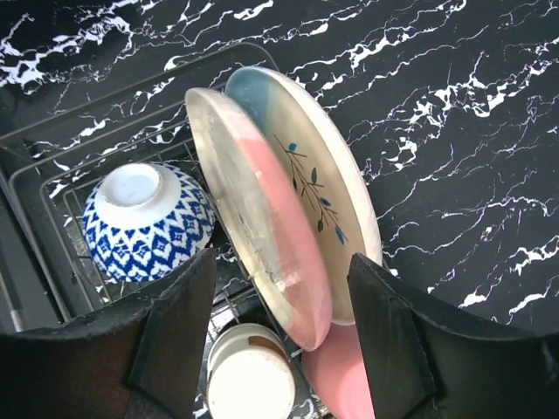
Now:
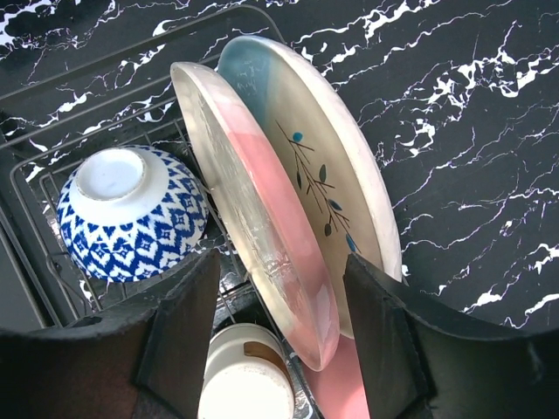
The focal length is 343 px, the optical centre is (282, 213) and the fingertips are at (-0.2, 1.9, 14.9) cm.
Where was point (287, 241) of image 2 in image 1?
[288, 235]
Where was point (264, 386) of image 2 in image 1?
[266, 371]
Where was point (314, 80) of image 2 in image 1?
[305, 100]
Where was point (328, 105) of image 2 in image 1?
[318, 119]
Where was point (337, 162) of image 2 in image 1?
[325, 165]
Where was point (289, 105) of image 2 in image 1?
[285, 121]
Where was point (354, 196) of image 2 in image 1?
[340, 193]
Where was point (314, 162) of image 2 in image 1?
[306, 167]
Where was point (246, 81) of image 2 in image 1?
[248, 105]
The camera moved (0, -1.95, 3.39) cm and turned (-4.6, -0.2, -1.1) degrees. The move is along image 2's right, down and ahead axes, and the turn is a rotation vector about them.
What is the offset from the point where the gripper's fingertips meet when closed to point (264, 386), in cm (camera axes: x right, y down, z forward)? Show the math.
Same point in image 1: (266, 371)
Lens distortion: small
Without the rotation = (266, 371) rotated by (4.6, 0.2, 1.1) degrees = (265, 338)
Disparity in y = 338 - 386 = -48 px
Pixels from centre = 338 - 213 = 125 px
Depth = (focal length · move down - pixels from centre · move ahead) / disparity = (343 · (-1.95) - 125 · 3.39) / (-48) = (-668.85 - 423.75) / (-48) = -1092.6 / (-48) = 22.8 cm
Right of the camera ≈ -1.3 cm
Down from the camera ≈ 11.7 cm
From the fingertips = (right, down, depth) - fingertips = (-1.3, 11.7, 22.8) - (-0.2, 1.9, 14.9) = (-1.1, 9.8, 7.9) cm
Between the fingers? no
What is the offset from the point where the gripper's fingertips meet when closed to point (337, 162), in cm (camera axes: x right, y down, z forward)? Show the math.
Same point in image 1: (325, 165)
Lens distortion: small
Without the rotation = (325, 165) rotated by (4.6, 0.2, 1.1) degrees = (328, 137)
Disparity in y = 137 - 162 = -25 px
Pixels from centre = 137 - 213 = -76 px
Depth = (focal length · move down - pixels from centre · move ahead) / disparity = (343 · (-1.95) - (-76) · 3.39) / (-25) = (-668.85 - (-257.64)) / (-25) = -411.21 / (-25) = 16.4 cm
Right of the camera = (x - centre x) · depth / focal length = (337 - 282) · 16.4 / 343 = 2.6 cm
Down from the camera = (y - centre y) · depth / focal length = (162 - 213) · 16.4 / 343 = -2.4 cm
From the fingertips = (right, down, depth) - fingertips = (2.6, -2.4, 16.4) - (-0.2, 1.9, 14.9) = (2.8, -4.3, 1.5) cm
Between the fingers? no
